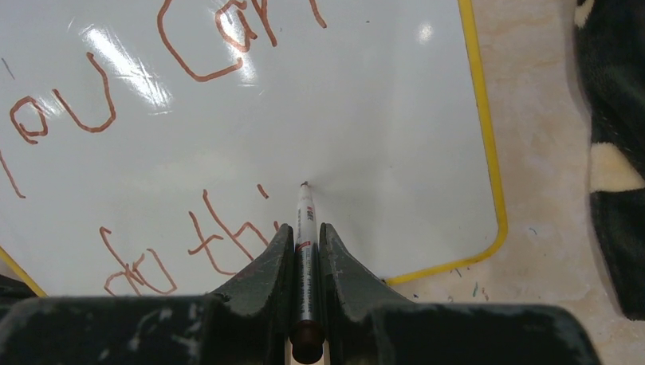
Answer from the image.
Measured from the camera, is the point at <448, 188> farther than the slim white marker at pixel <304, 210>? Yes.
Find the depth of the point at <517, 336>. About 3.3 cm.
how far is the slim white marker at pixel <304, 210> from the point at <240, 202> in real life About 6.8 cm.
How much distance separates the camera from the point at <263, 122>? About 20.0 cm.
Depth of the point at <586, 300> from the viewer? About 23.8 cm.
